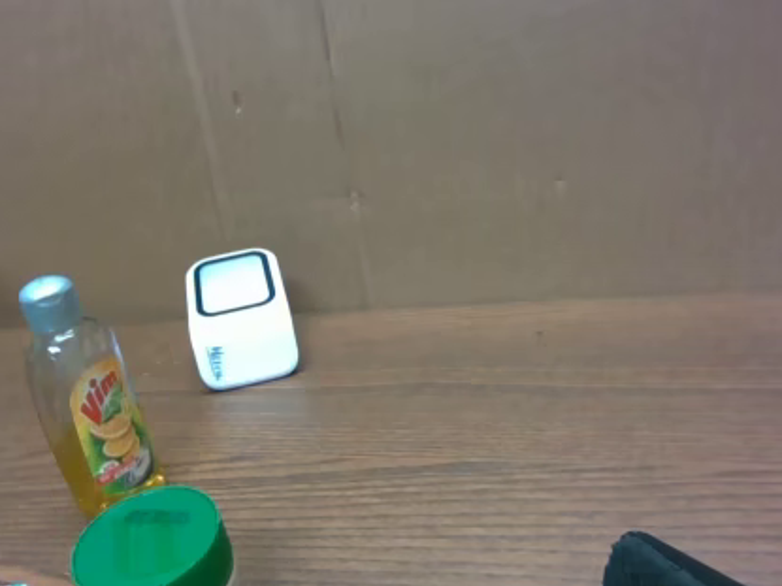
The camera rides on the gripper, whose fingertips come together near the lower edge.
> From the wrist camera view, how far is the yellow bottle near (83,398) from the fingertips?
approx. 0.306 m
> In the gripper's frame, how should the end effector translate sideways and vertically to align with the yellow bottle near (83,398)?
0.141 m to the left and 0.116 m down
